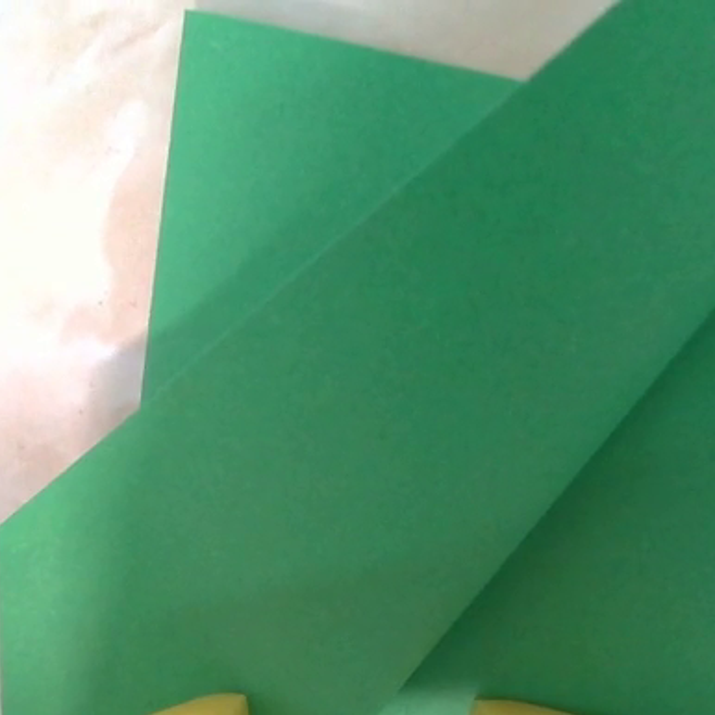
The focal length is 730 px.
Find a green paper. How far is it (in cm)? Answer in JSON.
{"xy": [278, 536], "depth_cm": 9.2}
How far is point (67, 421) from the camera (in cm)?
11.0
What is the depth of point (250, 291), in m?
0.089
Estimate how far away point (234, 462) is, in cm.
9.3
